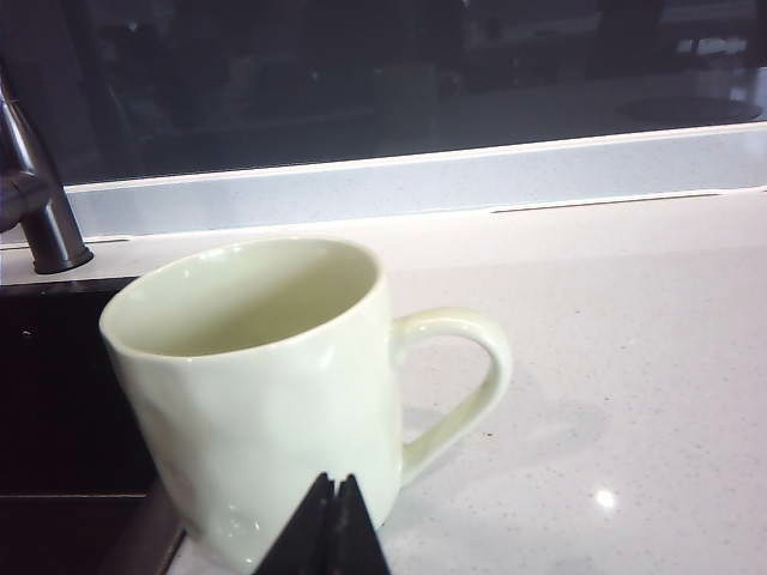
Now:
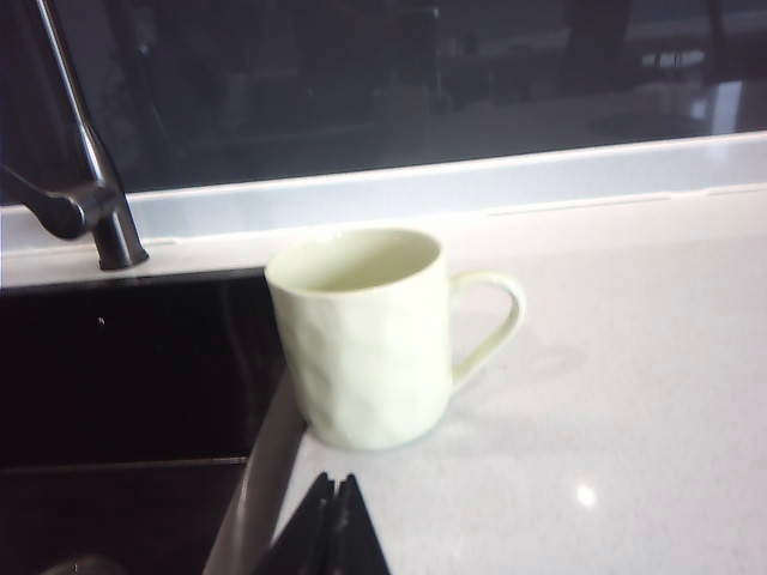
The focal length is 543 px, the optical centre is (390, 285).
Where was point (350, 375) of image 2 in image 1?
[220, 478]
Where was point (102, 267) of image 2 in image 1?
[36, 269]
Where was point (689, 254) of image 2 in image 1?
[749, 270]
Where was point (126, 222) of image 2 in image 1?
[64, 217]
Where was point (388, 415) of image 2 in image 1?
hidden
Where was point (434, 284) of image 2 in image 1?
[361, 335]
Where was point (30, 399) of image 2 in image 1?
out of view
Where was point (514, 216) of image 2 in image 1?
[525, 215]
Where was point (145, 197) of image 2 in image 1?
[95, 189]
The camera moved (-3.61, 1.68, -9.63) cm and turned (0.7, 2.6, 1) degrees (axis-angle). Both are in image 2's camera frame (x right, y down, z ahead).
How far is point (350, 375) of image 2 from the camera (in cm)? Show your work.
In image 1: (220, 478)
Lens distortion: small
Without the rotation = (220, 478) rotated by (-0.7, -2.6, -1) degrees = (195, 492)
Shift in x = 195 - 350 = -155 px
Pixels from centre = 195 - 390 = -195 px
Depth = (focal length · move right - pixels from centre · move ahead) / shift = (543 · (-3.61) - (-195) · (-9.63)) / (-155) = (-1960.23 - 1877.85) / (-155) = -3838.08 / (-155) = 24.8 cm
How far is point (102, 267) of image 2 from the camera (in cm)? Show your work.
In image 1: (36, 269)
Lens distortion: small
Without the rotation = (36, 269) rotated by (-0.7, -2.6, -1) degrees = (0, 282)
Shift in x = 0 - 102 = -102 px
Pixels from centre = 0 - 390 = -390 px
Depth = (focal length · move right - pixels from centre · move ahead) / shift = (543 · (-3.61) - (-390) · (-9.63)) / (-102) = (-1960.23 - 3755.7) / (-102) = -5715.93 / (-102) = 56.0 cm
